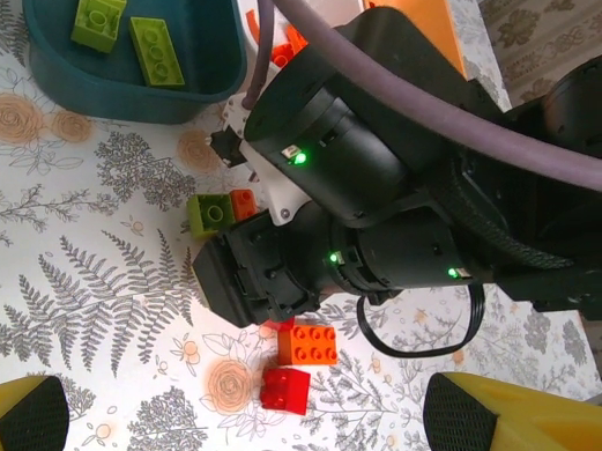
Is the list [the light green lego near <151, 38>, the orange lego near <305, 345>] already sorted by image x from smallest to largest, with x growing rightward?
Answer: Yes.
A cursor meant for the orange lego near <305, 345> was placed on the light green lego near <151, 38> by mistake. Which direction, as seen in this photo, corrects it: left or right?
Answer: Right.
